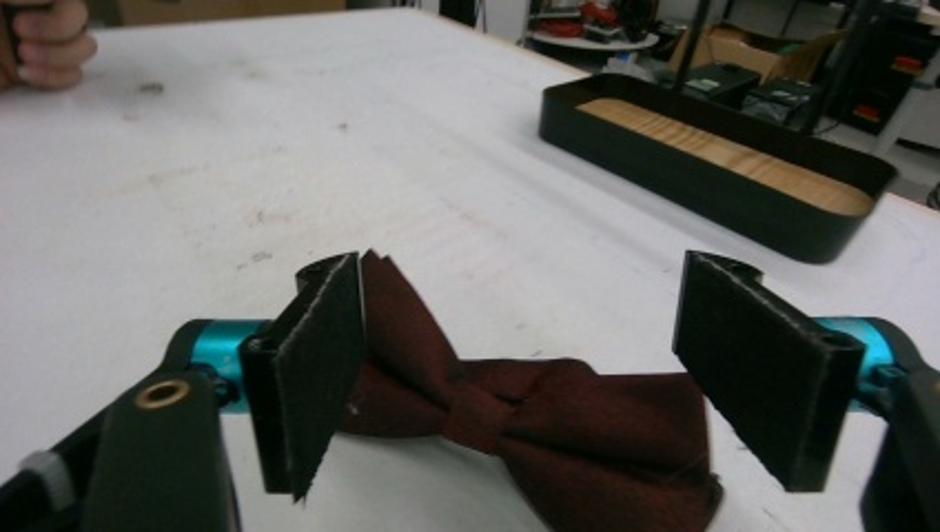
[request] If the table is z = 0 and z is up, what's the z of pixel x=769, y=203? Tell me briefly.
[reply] It's 0.9 inches up.
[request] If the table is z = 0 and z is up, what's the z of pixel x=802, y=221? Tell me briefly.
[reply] It's 0.8 inches up.
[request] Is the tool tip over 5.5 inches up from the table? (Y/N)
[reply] N
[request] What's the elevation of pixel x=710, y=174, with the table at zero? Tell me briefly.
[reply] Its height is 1.0 inches.
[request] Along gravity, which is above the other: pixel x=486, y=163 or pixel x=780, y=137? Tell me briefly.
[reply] Pixel x=780, y=137 is higher.
